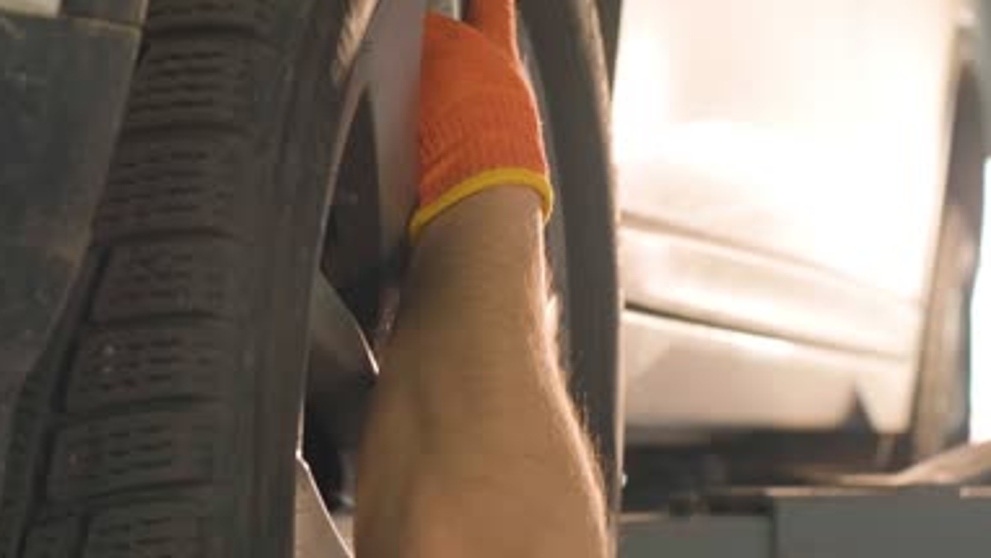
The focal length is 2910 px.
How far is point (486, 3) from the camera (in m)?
1.778
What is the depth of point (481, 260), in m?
1.676
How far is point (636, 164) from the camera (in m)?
2.089
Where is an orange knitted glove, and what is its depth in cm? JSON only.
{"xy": [476, 105], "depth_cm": 171.7}
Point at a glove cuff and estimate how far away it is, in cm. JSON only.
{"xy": [481, 188], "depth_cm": 171.0}
